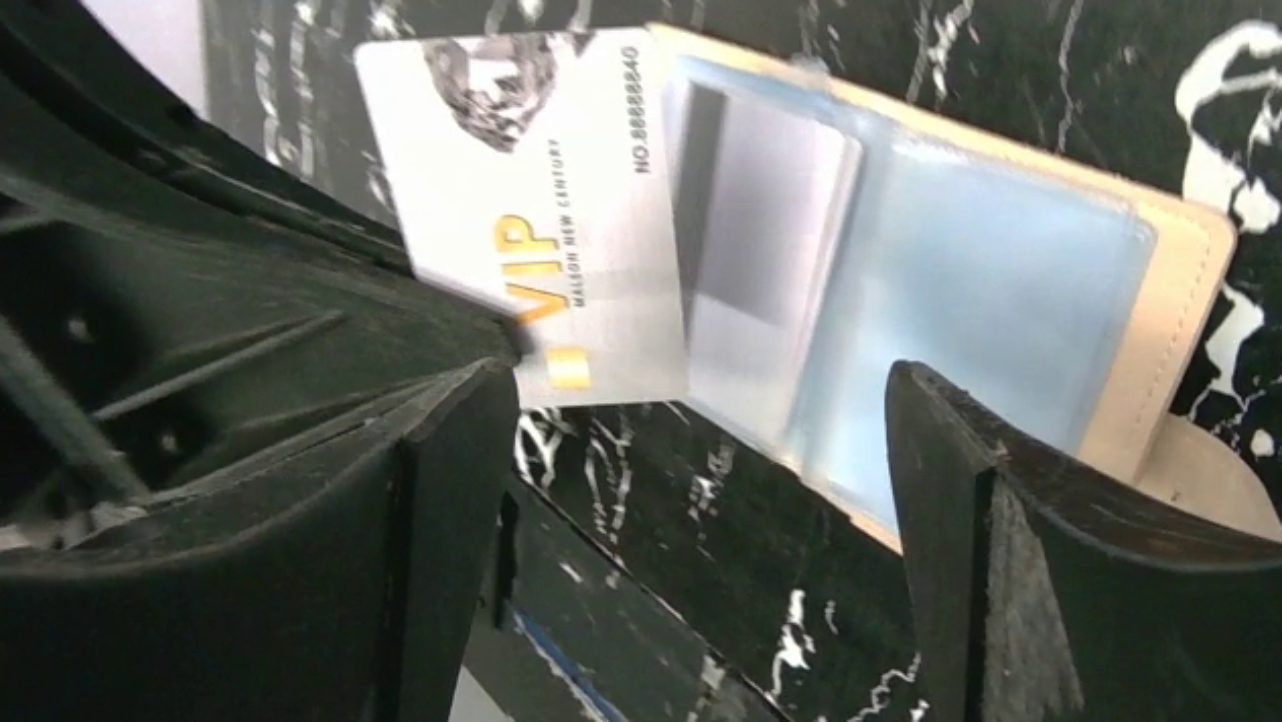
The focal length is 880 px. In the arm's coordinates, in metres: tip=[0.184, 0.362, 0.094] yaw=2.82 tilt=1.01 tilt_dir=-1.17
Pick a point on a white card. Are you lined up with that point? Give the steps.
White card: pixel (514, 116)
Where the gripper would land if lowered vertically: (925, 315)
Offset right in the image ≈ -0.039 m
Offset up in the image ≈ 0.044 m
Image right, in the arm's axes = (cos(yaw), sin(yaw)) = (cos(2.82), sin(2.82)) = (-0.949, 0.316)
Image up, in the arm's axes = (-sin(yaw), cos(yaw)) = (-0.316, -0.949)
Move = offset right × image right + offset up × image up = -0.039 × (-0.949, 0.316) + 0.044 × (-0.316, -0.949) = (0.023, -0.054) m
Goal = tip + move = (0.184, 0.362) + (0.023, -0.054) = (0.207, 0.308) m
Length of the move = √(0.023² + (-0.054)²) = 0.059 m
Lined up (within 0.02 m)? 0.059 ≥ 0.02, so no
